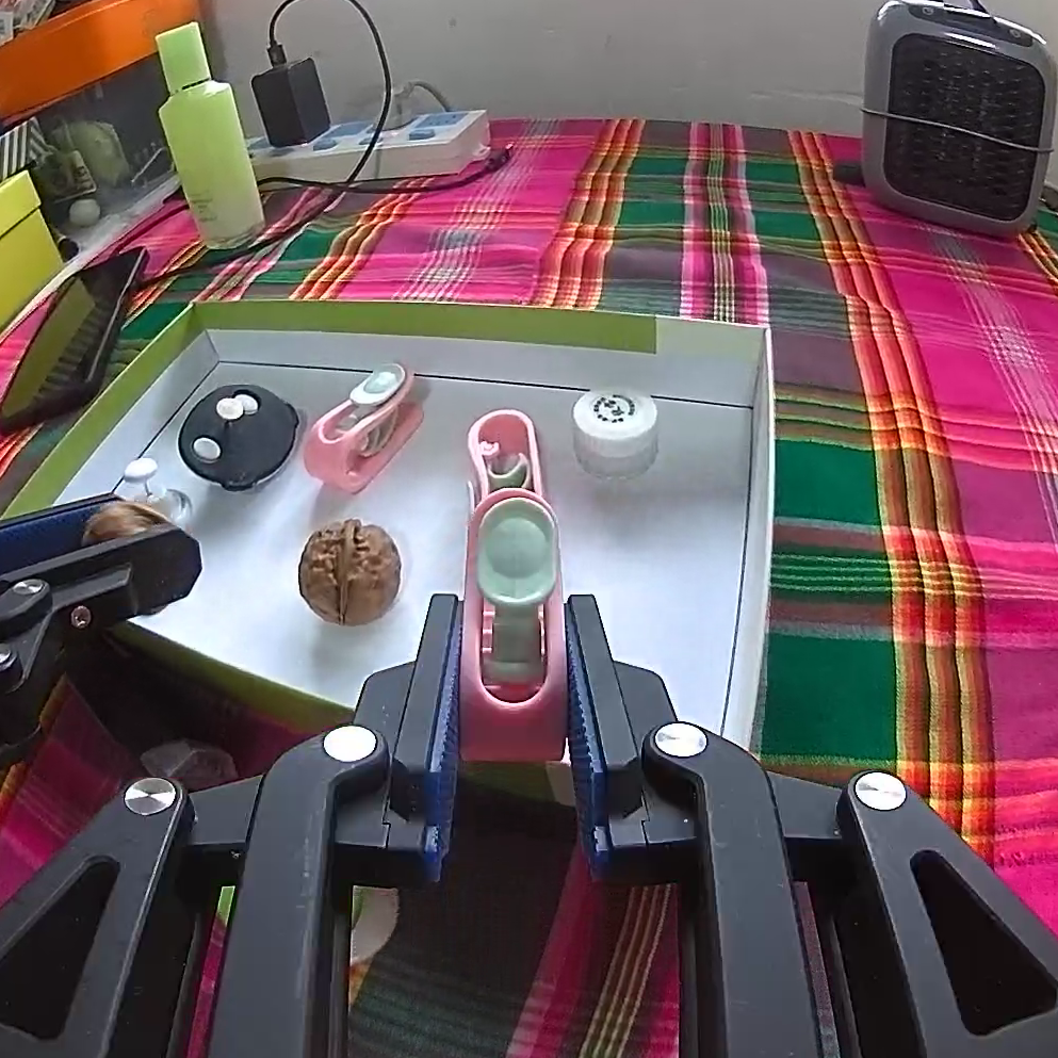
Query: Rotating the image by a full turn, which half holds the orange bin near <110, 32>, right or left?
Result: left
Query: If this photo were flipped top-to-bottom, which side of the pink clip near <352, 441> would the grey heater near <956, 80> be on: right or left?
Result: right
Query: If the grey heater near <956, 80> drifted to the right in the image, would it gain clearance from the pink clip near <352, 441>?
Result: yes
